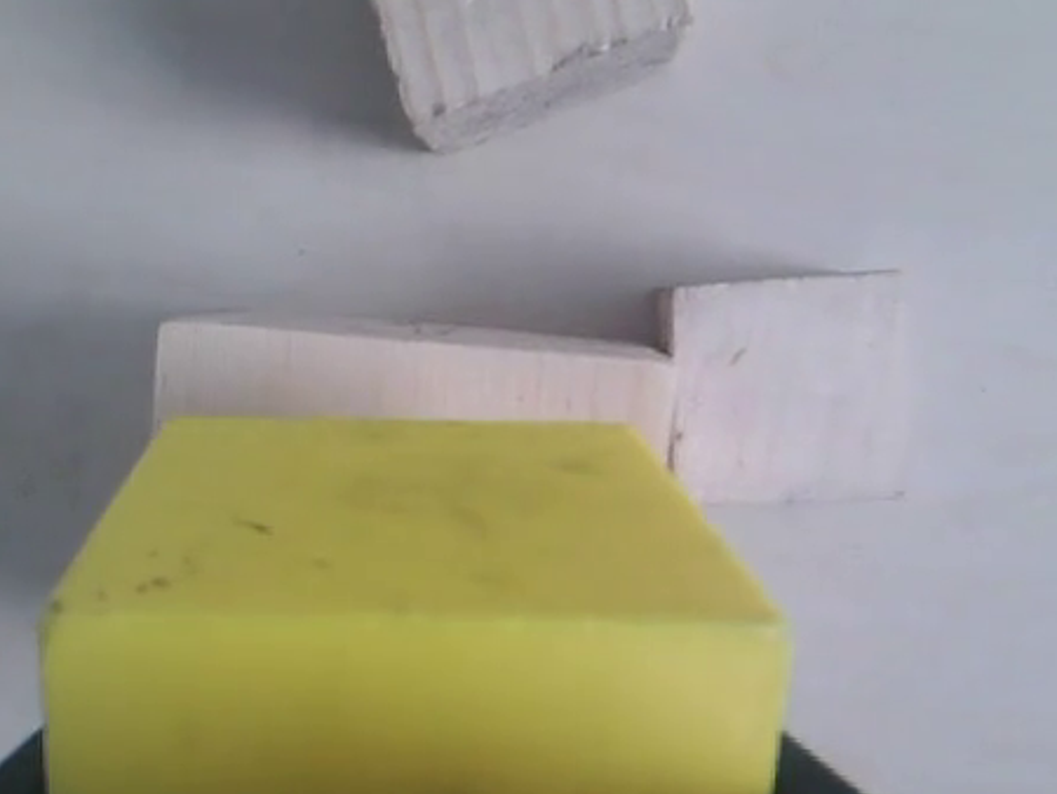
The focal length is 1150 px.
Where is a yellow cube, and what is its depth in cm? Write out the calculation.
Pixel: (416, 698)
Edge pixels: (48, 752), (776, 752)
Apparent size = 776 - 48 = 728 px
Physical size ≈ 5.5 cm
Distance from the camera = focal length · physical size / apparent size = 1150 · 5.5 / 728 = 8.7 cm
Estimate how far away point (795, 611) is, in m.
0.25
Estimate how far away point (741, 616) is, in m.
0.09
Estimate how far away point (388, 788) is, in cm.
8.8
